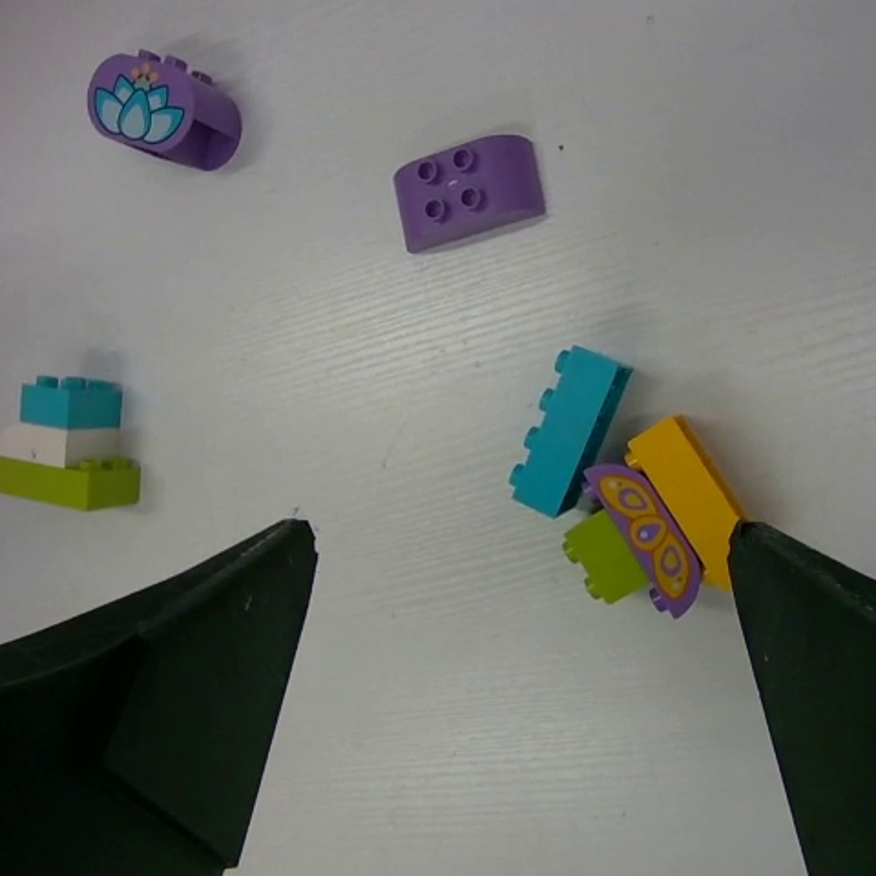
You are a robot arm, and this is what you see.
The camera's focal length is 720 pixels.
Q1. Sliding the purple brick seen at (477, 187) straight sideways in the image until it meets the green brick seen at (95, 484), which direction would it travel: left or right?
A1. left

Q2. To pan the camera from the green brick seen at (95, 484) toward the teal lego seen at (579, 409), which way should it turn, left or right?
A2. right

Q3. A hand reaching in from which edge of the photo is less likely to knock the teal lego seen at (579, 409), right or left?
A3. left

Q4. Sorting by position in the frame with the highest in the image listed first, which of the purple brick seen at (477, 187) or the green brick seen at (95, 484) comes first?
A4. the purple brick

